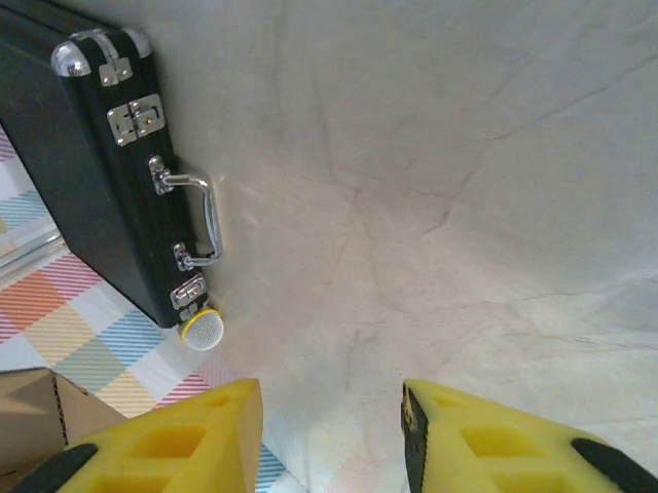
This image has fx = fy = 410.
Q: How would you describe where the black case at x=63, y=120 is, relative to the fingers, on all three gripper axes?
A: Left by 7.4 inches, up by 1.1 inches, forward by 8.9 inches
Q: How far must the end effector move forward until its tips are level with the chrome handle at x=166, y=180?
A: About 9.5 inches
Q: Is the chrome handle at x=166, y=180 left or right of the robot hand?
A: Left
